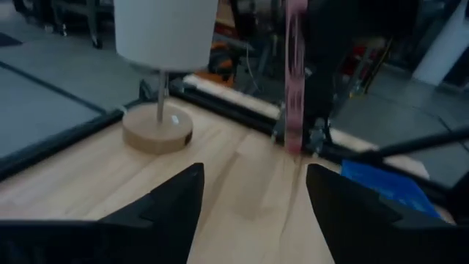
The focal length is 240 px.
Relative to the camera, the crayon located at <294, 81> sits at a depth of 0.102 m.
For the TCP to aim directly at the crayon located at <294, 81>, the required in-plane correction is 0.015 m right and 0.042 m up.
